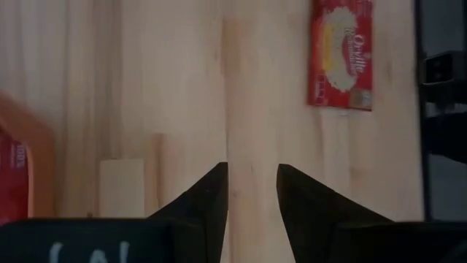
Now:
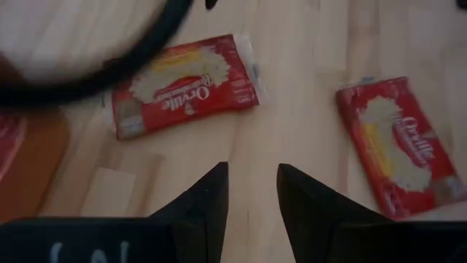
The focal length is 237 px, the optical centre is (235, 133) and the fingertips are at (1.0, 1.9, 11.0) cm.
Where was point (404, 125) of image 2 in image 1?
[353, 39]
